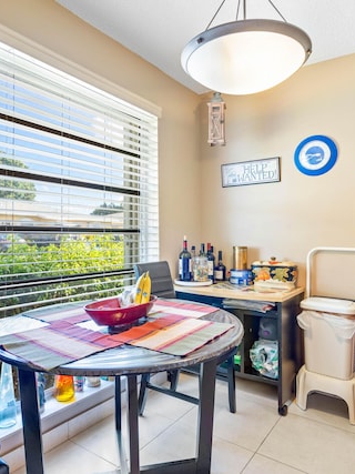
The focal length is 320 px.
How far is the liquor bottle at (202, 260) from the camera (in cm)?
293.0
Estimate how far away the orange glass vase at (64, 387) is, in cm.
203.7
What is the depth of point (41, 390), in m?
1.95
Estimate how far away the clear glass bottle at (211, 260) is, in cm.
298.4
